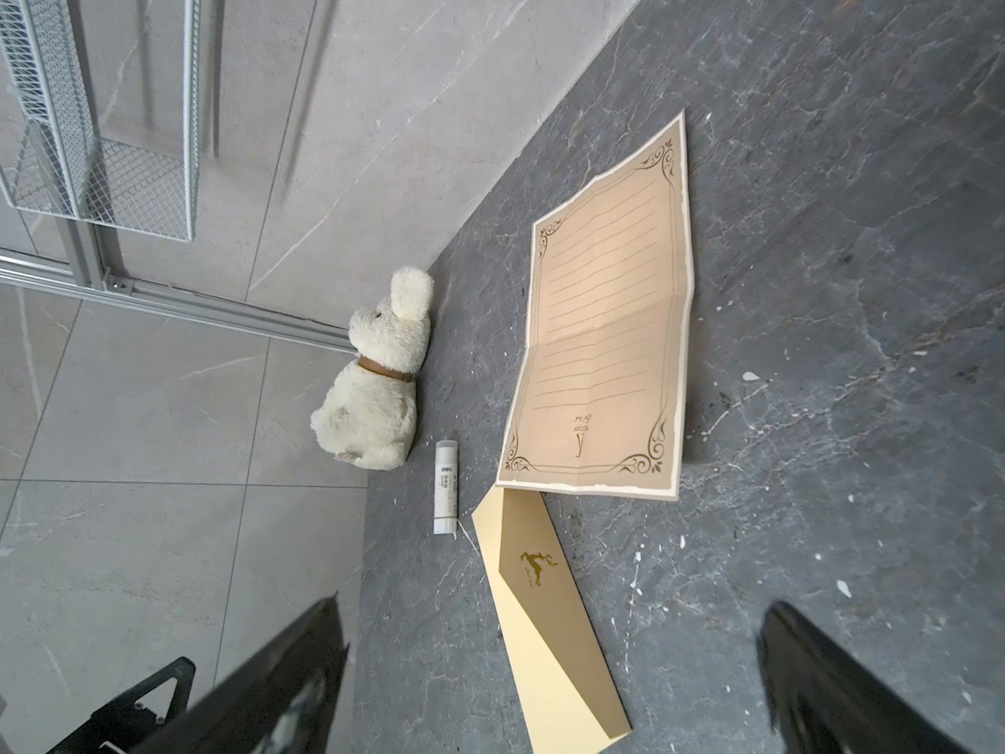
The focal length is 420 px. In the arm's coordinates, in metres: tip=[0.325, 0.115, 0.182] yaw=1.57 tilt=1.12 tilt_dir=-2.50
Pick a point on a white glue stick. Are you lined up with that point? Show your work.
White glue stick: at (448, 448)
Where the gripper would land if it went straight down: (831, 571)
Error right in the picture ~ -0.373 m
Error up in the picture ~ 0.106 m
Picture right, in the arm's axes = (cos(yaw), sin(yaw)) = (cos(1.57), sin(1.57)) = (0.001, 1.000)
Picture up, in the arm's axes = (-sin(yaw), cos(yaw)) = (-1.000, 0.001)
Move = error right * picture right + error up * picture up = -0.373 * (0.001, 1.000) + 0.106 * (-1.000, 0.001) = (-0.106, -0.373) m
Goal = tip + move = (0.325, 0.115) + (-0.106, -0.373) = (0.219, -0.258) m
Length of the move = sqrt((-0.106)**2 + (-0.373)**2) = 0.388 m
Lined up (within 0.02 m)? 0.388 >= 0.02, so no
